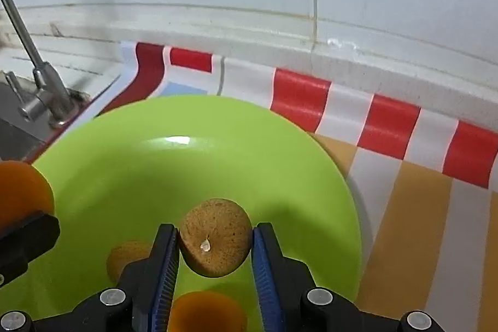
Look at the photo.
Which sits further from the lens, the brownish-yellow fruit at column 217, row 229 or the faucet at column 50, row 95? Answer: The faucet
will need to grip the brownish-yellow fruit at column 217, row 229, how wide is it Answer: 0.025m
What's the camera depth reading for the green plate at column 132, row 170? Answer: 0.222m
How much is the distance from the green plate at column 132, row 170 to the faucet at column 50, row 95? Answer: 0.134m
